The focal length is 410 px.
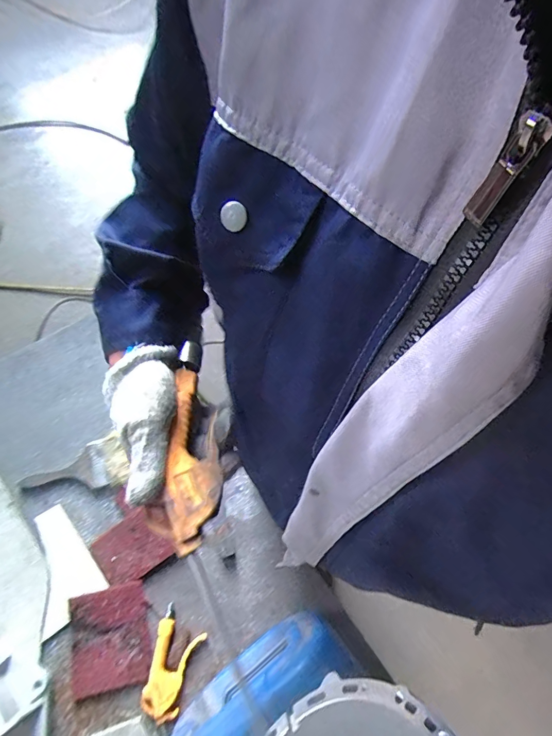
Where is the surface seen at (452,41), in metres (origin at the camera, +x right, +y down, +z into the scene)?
(0.053, -0.098, 0.122)

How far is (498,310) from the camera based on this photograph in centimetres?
11.8

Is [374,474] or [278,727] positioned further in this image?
[278,727]

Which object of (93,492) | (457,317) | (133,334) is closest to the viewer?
(457,317)

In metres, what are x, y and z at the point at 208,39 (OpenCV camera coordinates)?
(-0.036, -0.174, 0.215)

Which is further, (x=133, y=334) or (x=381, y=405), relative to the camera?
(x=133, y=334)

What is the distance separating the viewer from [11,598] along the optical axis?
71.1 cm

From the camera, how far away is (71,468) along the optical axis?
0.81m

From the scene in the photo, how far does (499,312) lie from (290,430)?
0.14 m

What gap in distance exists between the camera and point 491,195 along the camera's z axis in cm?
12.9

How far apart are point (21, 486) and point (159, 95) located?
30.67 inches

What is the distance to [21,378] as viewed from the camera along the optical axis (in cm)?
87.6

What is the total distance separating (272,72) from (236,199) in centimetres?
5.2

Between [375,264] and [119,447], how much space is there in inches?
30.62

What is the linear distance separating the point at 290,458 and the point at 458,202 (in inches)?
6.51

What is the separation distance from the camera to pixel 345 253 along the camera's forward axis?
6.52 inches

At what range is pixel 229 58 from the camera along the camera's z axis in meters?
0.17

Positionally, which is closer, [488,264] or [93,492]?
[488,264]

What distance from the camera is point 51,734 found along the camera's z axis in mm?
654

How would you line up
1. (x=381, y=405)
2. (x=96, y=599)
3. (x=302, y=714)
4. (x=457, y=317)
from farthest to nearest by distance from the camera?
(x=96, y=599) → (x=302, y=714) → (x=381, y=405) → (x=457, y=317)

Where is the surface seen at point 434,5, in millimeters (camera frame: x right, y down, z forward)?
(47, -109, 121)

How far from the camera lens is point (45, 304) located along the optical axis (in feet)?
5.57

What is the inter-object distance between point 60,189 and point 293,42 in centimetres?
217.3
